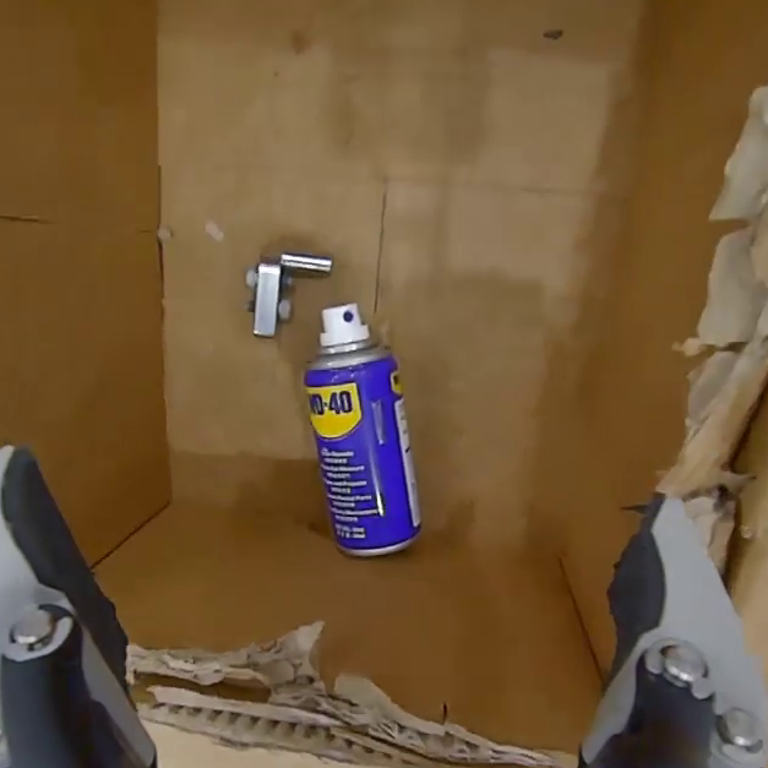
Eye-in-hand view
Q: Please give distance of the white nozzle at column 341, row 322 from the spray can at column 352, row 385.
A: Approx. 2.9 centimeters.
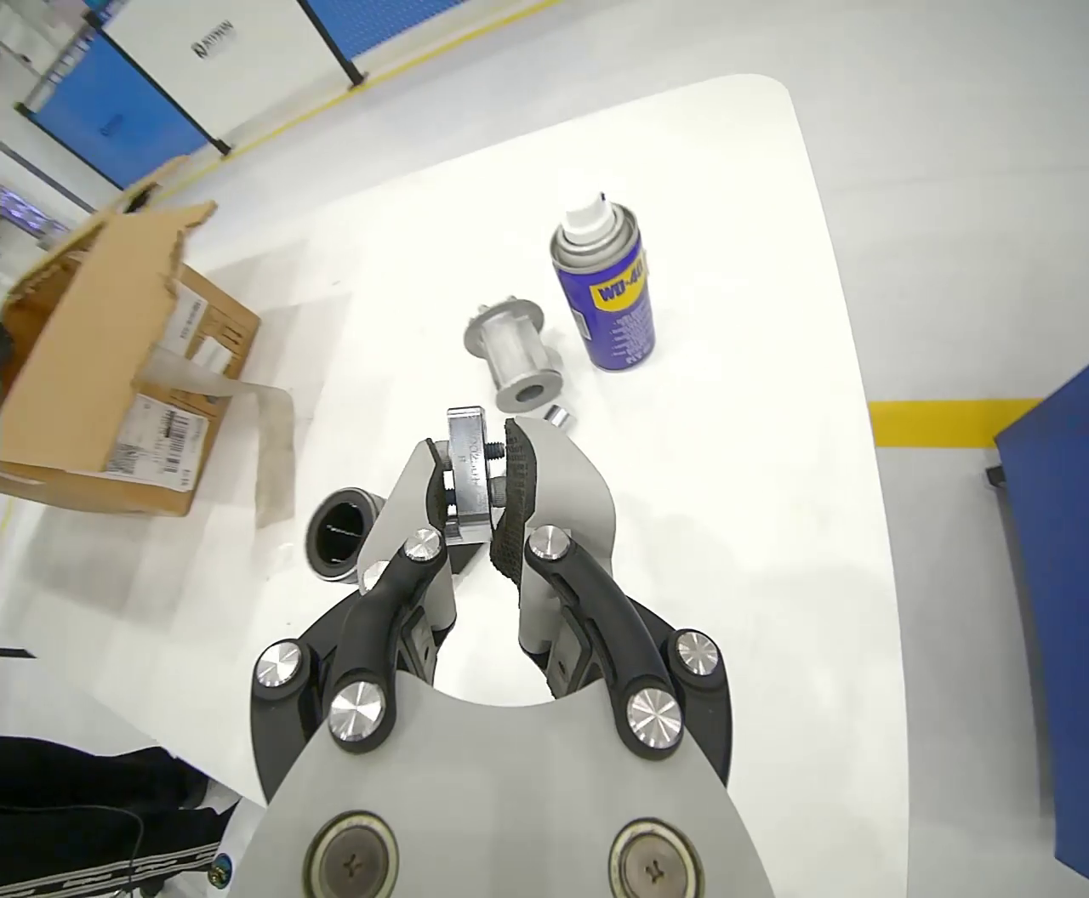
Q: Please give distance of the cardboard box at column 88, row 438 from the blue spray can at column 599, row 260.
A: Approx. 34.8 centimeters.
